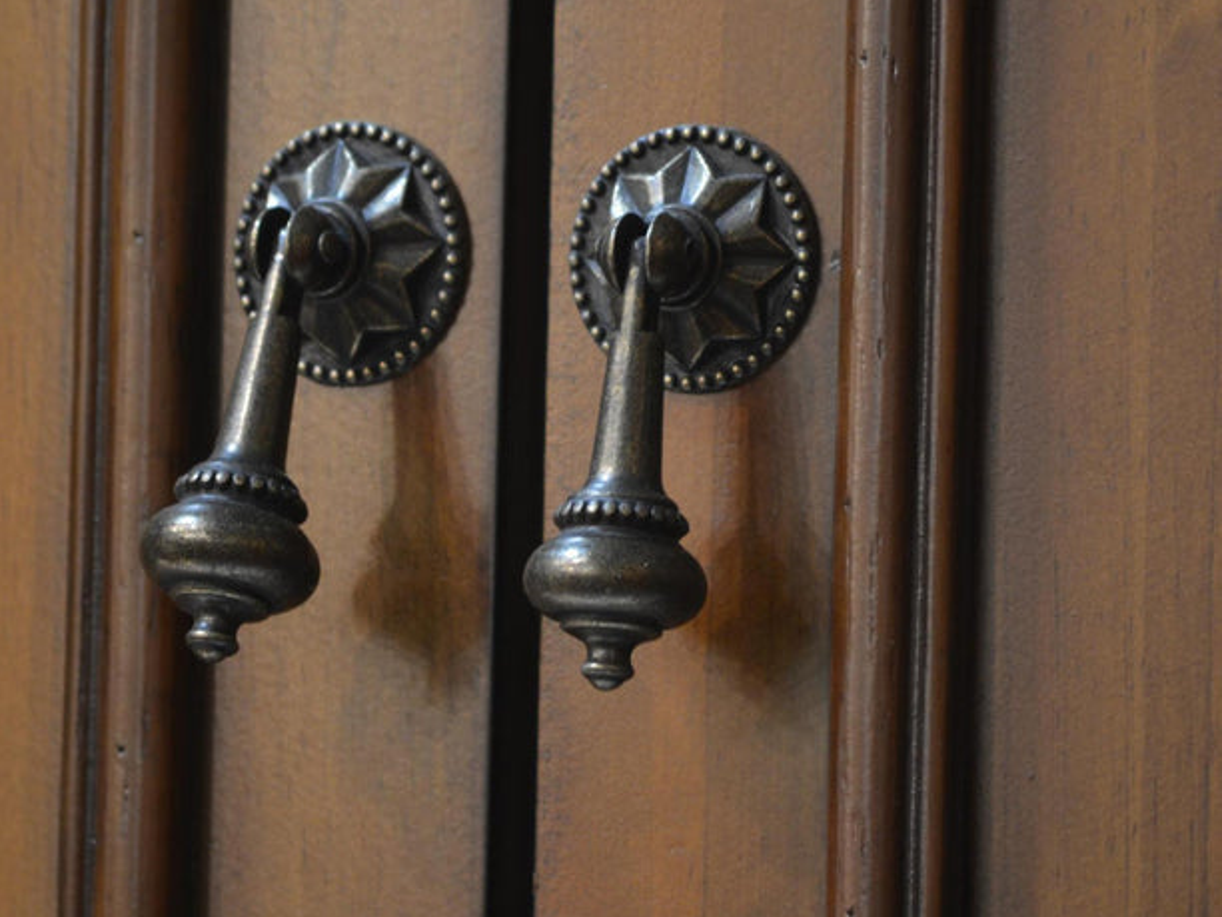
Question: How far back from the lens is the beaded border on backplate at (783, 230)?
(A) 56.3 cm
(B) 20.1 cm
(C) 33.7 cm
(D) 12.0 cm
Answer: C

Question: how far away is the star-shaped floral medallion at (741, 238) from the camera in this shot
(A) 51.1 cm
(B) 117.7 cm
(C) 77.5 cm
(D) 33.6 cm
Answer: D

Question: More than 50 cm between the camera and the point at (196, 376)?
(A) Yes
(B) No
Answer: B

